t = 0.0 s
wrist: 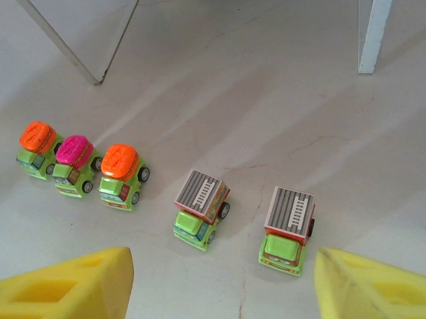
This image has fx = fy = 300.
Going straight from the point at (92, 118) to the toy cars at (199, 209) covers 186 mm.
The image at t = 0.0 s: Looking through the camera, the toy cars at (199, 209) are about 204 mm away.
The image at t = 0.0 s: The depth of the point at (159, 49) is 343 mm.
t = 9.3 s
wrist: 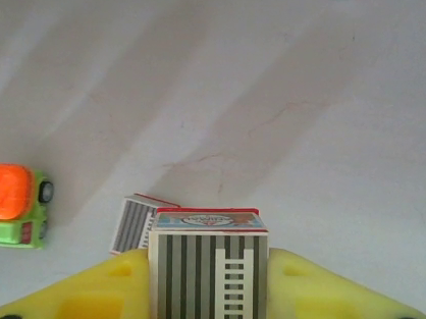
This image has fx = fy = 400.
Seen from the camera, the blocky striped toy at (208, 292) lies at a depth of 85 mm.
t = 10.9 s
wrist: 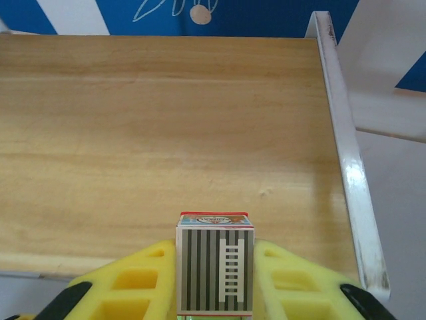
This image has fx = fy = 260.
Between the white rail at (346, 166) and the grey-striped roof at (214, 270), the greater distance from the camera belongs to the white rail.
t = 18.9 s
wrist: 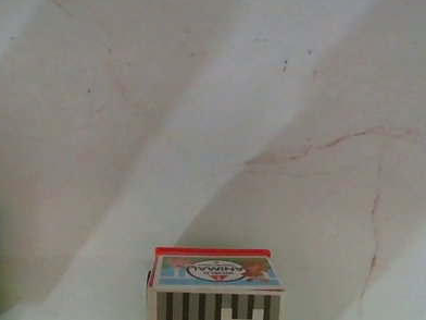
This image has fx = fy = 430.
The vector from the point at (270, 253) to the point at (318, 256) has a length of 13 mm.
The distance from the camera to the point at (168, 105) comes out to 112 mm.
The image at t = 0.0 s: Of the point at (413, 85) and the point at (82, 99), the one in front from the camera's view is the point at (413, 85).
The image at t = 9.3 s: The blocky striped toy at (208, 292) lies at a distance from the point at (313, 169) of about 161 mm.
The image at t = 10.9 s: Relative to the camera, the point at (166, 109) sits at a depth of 194 mm.
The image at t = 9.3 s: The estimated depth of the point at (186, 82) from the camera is 242 mm.
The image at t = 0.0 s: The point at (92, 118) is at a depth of 323 mm.
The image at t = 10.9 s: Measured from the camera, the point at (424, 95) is 460 mm away.
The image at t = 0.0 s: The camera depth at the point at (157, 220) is 250 mm.
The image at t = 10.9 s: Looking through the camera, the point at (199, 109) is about 194 mm away.
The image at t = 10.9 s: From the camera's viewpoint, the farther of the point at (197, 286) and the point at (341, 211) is the point at (341, 211).
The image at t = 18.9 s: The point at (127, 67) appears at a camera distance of 111 mm.
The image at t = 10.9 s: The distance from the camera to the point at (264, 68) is 210 mm.
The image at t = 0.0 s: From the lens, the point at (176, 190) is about 257 mm away.
